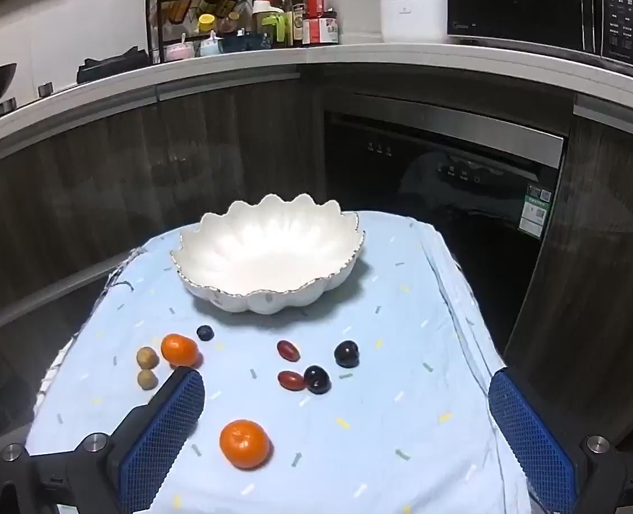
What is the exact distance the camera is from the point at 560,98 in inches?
14.55

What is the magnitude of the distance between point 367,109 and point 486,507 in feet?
2.393

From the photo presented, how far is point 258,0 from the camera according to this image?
93.6 centimetres

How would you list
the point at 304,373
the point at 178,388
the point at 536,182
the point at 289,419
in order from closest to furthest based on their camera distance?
1. the point at 178,388
2. the point at 289,419
3. the point at 304,373
4. the point at 536,182

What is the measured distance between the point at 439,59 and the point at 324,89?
37.3 cm

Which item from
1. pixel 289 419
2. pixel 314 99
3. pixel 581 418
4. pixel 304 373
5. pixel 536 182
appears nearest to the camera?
pixel 289 419

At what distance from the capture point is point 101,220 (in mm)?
656

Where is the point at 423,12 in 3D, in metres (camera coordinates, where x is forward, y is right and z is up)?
(0.708, 0.261, 0.640)

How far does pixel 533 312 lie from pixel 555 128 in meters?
0.330

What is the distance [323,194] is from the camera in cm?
96.9

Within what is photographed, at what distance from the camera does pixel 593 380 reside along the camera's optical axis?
453mm

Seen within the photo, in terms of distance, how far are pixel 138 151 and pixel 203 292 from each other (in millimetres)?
431

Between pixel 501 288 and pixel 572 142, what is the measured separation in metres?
0.311

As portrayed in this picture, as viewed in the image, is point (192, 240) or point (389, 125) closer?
point (192, 240)

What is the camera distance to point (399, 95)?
62.2 centimetres

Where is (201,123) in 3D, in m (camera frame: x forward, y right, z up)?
(0.709, -0.260, 0.296)

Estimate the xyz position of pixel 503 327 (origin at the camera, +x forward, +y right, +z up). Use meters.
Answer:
(0.614, 0.371, -0.142)

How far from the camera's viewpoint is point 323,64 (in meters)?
0.761

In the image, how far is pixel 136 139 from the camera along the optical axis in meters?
0.634

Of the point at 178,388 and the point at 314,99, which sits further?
the point at 314,99

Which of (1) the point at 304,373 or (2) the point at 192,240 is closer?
(1) the point at 304,373

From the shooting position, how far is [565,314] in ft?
1.577

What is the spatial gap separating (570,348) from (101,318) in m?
0.785
